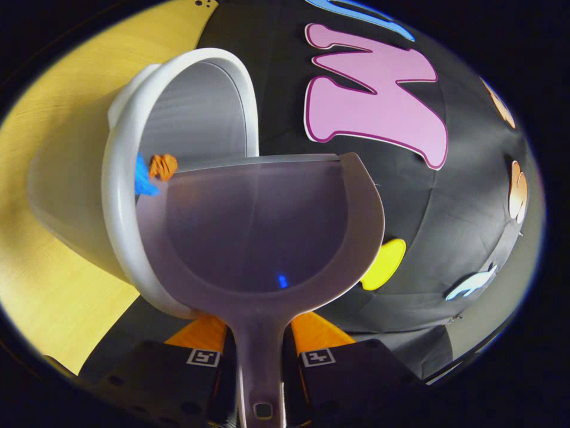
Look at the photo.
the spot at x=143, y=210 depth estimate (meters) = 0.124
lens-to-spot at x=331, y=270 distance (meters) = 0.135
depth at the spot at x=376, y=172 (meters) = 0.285
camera-to-spot at x=279, y=162 distance (meters) = 0.173
depth to the spot at x=415, y=236 (meters) = 0.322
the spot at x=357, y=238 camera range (meters) = 0.141
the spot at x=328, y=266 camera depth (meters) = 0.140
